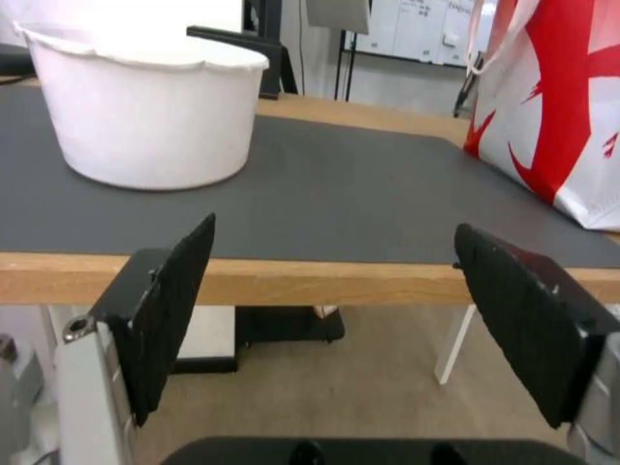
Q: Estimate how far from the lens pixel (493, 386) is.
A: Maybe 127.3 centimetres.
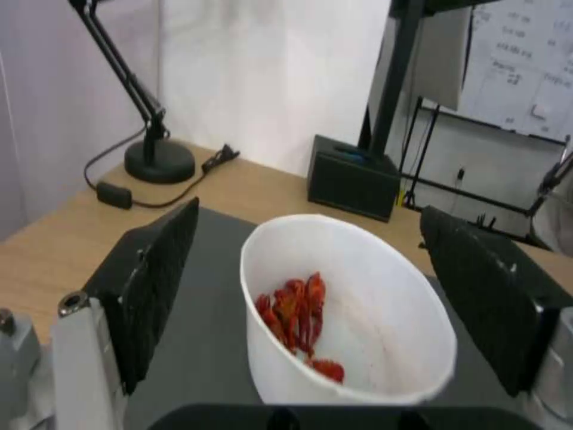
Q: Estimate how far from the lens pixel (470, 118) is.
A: Maybe 262.4 centimetres.
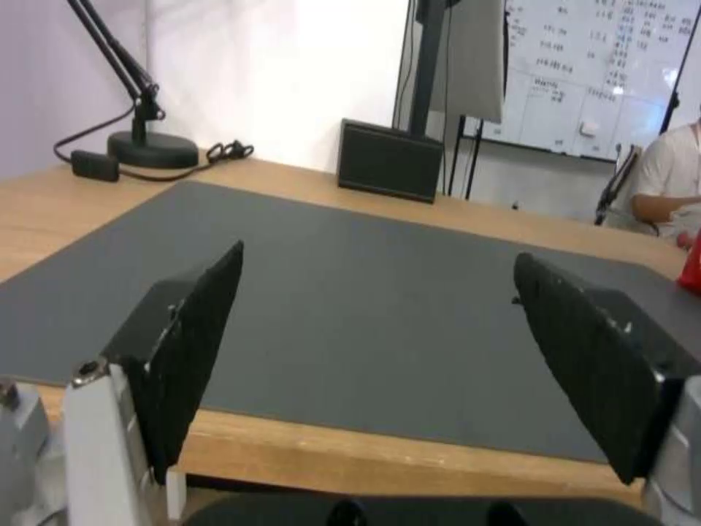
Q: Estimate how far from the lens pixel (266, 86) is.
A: Maybe 77.9 centimetres.
